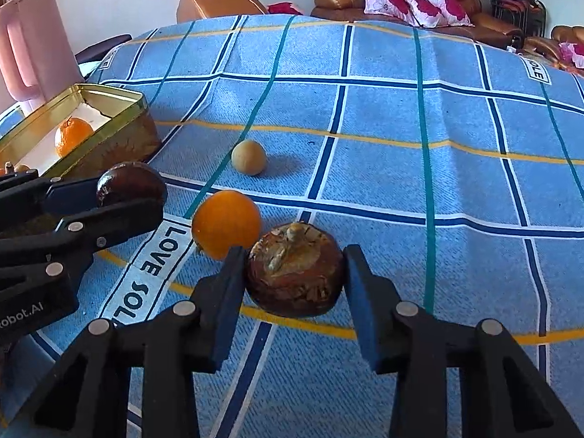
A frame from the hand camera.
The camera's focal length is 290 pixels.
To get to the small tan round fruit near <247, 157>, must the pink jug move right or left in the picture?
Right
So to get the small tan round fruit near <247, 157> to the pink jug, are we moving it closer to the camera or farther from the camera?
Farther
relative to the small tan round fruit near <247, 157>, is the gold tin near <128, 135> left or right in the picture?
Left
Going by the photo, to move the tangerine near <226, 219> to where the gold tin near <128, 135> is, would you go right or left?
Left
